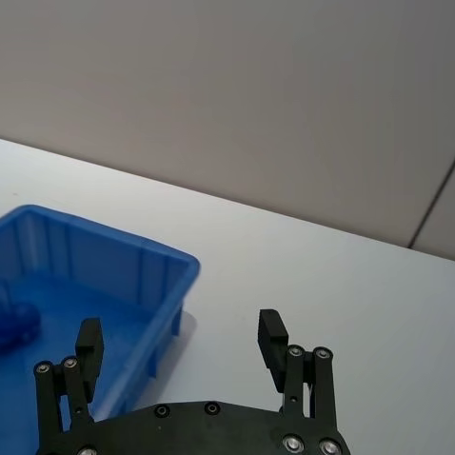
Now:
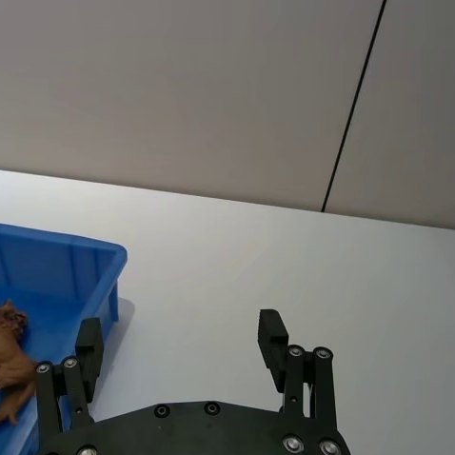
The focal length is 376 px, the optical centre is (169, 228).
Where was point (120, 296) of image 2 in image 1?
[184, 309]
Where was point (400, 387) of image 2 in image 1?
out of view
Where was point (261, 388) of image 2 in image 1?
hidden
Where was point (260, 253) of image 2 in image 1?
[338, 285]
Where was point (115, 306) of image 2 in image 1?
[178, 320]
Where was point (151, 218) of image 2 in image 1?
[221, 229]
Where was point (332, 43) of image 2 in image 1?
out of view
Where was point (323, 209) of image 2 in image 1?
[410, 246]
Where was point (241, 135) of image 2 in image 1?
[330, 153]
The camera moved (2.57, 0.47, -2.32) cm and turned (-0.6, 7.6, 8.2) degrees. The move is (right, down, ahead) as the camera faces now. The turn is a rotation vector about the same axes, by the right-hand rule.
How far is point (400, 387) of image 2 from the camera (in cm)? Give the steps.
In image 1: out of view, so can't triangulate
Depth by eye ≈ 31.3 cm
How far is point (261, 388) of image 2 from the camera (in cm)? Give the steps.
In image 1: hidden, so can't triangulate
Depth by eye ≈ 30.9 cm
